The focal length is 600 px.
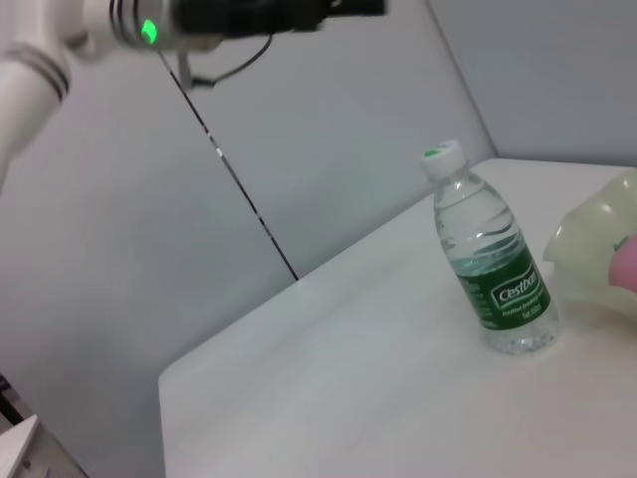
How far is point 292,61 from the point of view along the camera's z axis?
85.0 centimetres

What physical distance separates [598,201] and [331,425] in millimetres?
304

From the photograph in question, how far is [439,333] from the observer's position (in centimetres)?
57.5

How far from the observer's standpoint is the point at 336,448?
500 millimetres

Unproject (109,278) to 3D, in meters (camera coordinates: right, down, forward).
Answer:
(-0.295, 0.052, 0.832)

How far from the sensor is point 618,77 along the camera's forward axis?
0.635m

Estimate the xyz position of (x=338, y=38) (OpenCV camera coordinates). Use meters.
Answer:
(0.020, -0.286, 0.857)

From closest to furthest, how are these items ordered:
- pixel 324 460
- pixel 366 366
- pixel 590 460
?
pixel 590 460, pixel 324 460, pixel 366 366

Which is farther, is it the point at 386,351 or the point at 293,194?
the point at 293,194

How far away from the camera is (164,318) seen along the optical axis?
2.841ft

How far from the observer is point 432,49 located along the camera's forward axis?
89.0 centimetres

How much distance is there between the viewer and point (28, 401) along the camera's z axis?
82.5 centimetres

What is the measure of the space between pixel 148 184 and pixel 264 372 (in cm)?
31.9

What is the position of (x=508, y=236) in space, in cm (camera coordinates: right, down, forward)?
(13.7, -0.3, 45.3)

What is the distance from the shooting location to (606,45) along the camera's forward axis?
624 millimetres

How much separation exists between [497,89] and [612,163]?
7.77 inches

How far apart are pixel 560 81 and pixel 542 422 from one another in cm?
45.4

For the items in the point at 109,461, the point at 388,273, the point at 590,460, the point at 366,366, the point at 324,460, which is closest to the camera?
the point at 590,460

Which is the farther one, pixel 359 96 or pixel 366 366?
pixel 359 96

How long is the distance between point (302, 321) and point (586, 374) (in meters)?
0.396

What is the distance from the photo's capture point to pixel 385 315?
2.173ft

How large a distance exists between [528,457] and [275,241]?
1.877 ft
